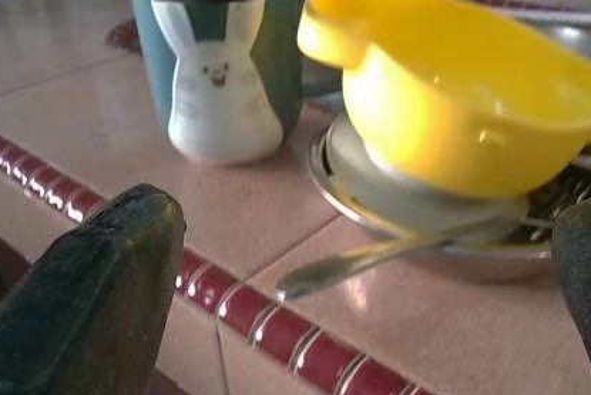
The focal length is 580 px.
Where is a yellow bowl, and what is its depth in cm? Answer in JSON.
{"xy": [493, 87], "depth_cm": 26.8}
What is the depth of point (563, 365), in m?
0.183
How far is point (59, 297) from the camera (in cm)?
6.2
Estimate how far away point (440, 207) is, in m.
0.223
